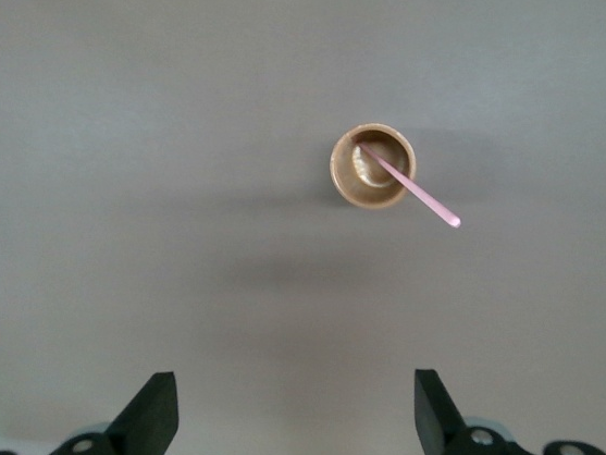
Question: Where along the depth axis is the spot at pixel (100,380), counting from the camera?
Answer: 28in

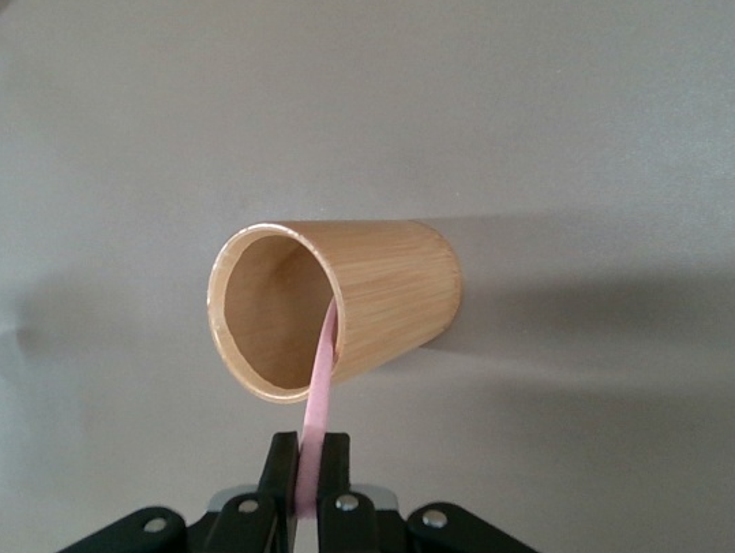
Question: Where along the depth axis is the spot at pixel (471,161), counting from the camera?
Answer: 12in

